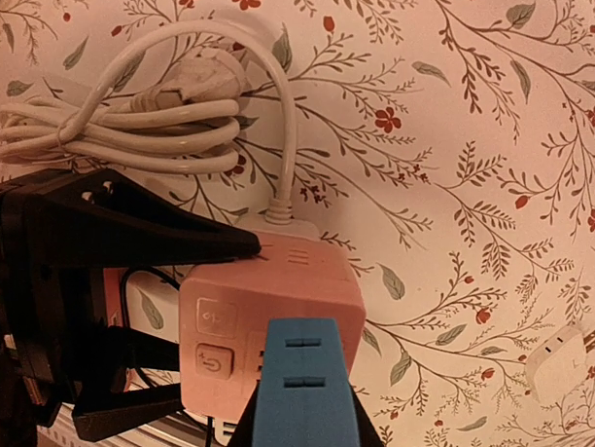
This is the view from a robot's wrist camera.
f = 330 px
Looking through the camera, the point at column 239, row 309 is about 10 cm away.
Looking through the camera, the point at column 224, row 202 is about 18 cm away.
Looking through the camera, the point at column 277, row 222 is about 18 cm away.
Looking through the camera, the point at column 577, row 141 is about 17 cm away.
